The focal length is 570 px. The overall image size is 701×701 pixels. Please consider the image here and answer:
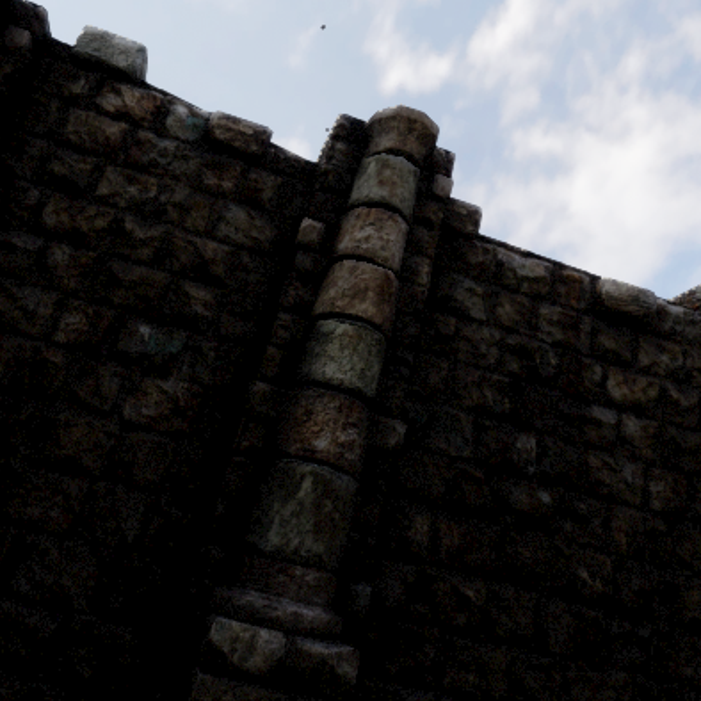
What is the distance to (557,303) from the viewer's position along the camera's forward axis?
6.32 meters

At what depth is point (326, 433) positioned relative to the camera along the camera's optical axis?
4325 mm

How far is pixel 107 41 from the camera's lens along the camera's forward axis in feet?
17.9

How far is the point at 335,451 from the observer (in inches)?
170

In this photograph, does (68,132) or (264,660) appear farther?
(68,132)

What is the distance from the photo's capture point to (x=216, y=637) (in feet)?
11.3

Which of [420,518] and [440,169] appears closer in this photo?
[420,518]

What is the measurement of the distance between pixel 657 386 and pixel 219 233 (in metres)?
4.73

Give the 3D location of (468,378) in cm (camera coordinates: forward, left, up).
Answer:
(568, -111, -27)

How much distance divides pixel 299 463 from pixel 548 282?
361 centimetres

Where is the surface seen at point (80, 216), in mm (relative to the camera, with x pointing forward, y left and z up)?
(4865, 2426, 1215)

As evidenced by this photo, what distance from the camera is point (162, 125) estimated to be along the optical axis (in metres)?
5.46

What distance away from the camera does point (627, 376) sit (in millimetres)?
6287

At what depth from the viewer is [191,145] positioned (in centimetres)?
549

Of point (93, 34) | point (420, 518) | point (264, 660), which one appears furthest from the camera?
point (93, 34)

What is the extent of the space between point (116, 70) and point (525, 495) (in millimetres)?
5638

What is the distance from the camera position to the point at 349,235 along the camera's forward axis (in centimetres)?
517

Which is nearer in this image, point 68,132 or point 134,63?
point 68,132

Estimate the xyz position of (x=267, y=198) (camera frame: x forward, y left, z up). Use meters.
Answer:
(5.59, 0.83, 1.50)

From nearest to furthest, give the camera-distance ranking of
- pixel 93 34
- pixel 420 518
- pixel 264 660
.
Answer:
1. pixel 264 660
2. pixel 420 518
3. pixel 93 34

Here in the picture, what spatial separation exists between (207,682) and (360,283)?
125 inches

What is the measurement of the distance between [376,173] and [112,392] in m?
3.11

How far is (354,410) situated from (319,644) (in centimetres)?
170
